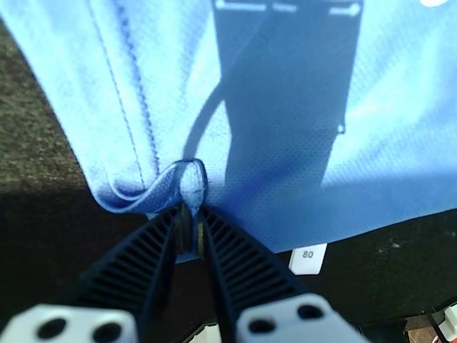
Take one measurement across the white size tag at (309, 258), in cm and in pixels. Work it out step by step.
Real span: about 1.8 cm
Endpoints: (290, 260), (323, 258)
Span in the image = sqrt((323 - 290)^2 + (260 - 258)^2) = 33 px
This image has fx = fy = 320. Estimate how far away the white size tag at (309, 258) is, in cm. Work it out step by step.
Distance = focal length * real span / span in the image = 320 * 1.8 / 33 = 17.5 cm
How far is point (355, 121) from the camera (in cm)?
12.3
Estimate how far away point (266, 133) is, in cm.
11.8
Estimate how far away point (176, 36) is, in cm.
9.7
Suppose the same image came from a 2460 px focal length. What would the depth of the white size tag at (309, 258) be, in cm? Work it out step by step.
Distance = focal length * real span / span in the image = 2460 * 1.8 / 33 = 134.2 cm
